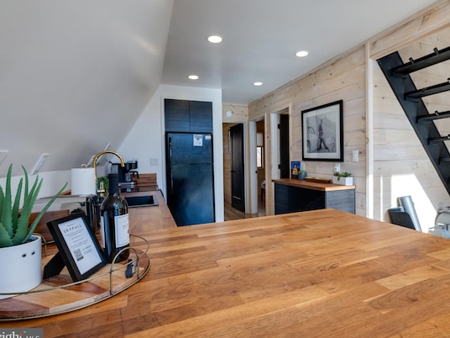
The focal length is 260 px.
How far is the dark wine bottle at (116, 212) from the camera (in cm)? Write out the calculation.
Edge pixels: (112, 173), (116, 262)
Real span ≈ 26.4 cm
Span in the image = √((116 - 112)² + (262 - 173)²) = 89 px
Depth = focal length · real span / span in the image = 260 · 26.4 / 89 = 77.1 cm
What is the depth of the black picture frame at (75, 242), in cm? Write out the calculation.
Edge pixels: (75, 212), (75, 282)
Real span ≈ 18.4 cm
Span in the image = 282 - 212 = 70 px
Depth = focal length · real span / span in the image = 260 · 18.4 / 70 = 68.3 cm
